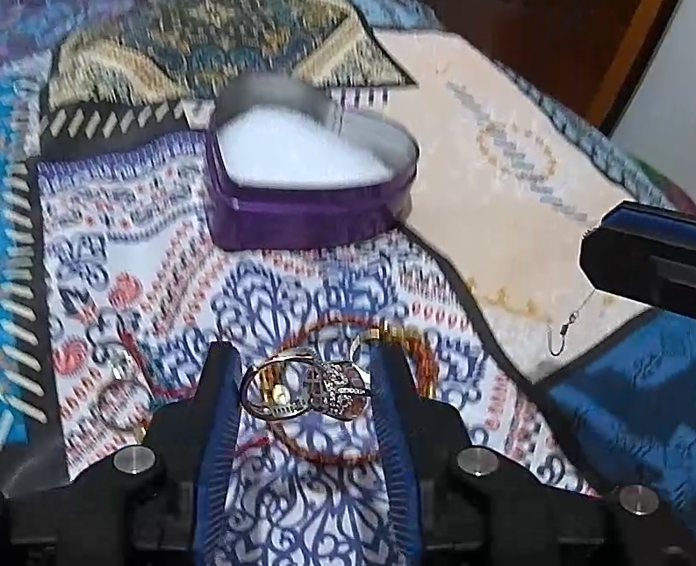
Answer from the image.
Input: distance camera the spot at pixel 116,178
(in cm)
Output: 24.7 cm.
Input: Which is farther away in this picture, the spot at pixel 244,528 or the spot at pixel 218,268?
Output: The spot at pixel 218,268.
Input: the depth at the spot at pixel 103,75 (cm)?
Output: 26.7 cm.
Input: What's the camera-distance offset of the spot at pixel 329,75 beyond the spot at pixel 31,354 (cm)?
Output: 15.3 cm.
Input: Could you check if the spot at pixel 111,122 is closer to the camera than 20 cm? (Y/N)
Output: N.
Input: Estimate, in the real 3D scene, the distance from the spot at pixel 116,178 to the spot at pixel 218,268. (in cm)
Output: 8.1 cm.
